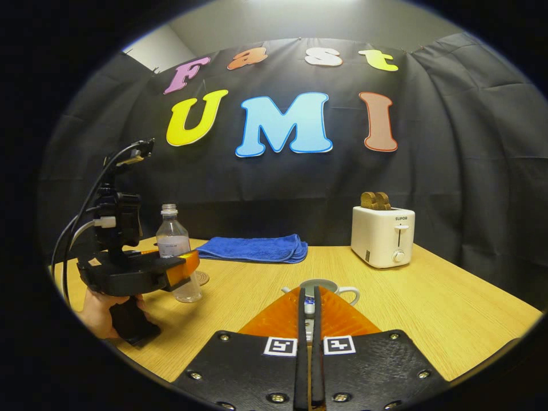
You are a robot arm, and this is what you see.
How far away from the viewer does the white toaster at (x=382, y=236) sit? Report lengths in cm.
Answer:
36.5 centimetres
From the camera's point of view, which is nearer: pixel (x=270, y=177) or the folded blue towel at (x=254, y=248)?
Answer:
The folded blue towel at (x=254, y=248)
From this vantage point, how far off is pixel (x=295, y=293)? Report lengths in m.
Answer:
0.123 metres
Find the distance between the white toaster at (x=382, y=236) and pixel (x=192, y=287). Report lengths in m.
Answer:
0.421 metres
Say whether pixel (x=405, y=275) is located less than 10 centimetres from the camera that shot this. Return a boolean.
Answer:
False
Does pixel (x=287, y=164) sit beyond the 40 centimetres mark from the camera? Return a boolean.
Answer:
True
